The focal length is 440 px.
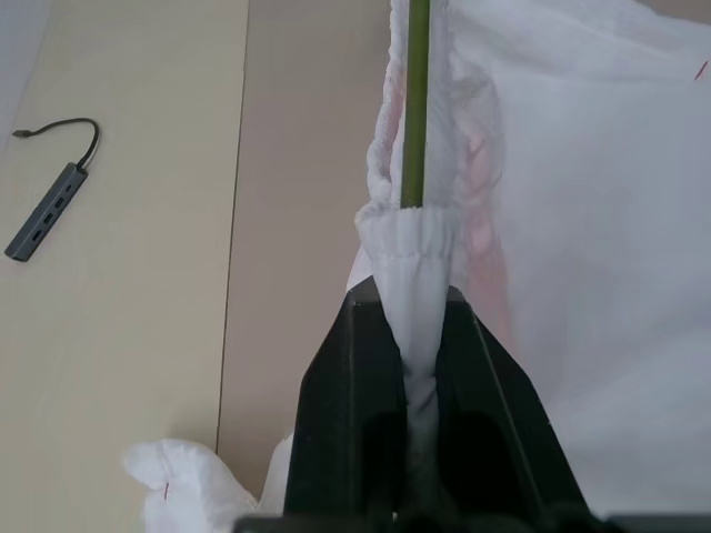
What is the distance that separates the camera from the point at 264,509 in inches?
8.43

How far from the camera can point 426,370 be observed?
2.55 inches

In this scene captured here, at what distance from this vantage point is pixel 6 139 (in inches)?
22.00

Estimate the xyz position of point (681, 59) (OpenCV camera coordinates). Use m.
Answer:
(0.168, -0.108, 0.225)

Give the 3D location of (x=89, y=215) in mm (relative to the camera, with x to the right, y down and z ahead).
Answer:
(-257, -50, 419)

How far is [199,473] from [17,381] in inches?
10.17

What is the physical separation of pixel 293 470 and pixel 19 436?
0.398 meters

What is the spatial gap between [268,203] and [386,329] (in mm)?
268

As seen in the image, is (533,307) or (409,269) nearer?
(409,269)

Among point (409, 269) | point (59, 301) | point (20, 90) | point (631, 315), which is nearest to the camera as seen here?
point (409, 269)

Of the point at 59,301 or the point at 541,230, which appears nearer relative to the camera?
the point at 541,230

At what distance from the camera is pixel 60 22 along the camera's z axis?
0.628 meters

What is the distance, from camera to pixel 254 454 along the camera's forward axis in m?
0.253

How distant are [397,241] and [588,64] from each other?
9.52 inches

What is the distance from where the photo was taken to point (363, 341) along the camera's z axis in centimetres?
6.4

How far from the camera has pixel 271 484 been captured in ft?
0.740

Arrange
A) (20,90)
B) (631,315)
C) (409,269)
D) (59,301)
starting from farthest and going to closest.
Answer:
(20,90) > (59,301) > (631,315) > (409,269)

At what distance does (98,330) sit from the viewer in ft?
1.149

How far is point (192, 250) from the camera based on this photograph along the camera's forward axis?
13.19 inches

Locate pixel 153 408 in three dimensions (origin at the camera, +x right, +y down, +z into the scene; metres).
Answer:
(-0.137, 0.095, 0.295)

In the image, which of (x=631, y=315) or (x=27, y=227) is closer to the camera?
(x=631, y=315)

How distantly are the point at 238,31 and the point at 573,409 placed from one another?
1.422 feet
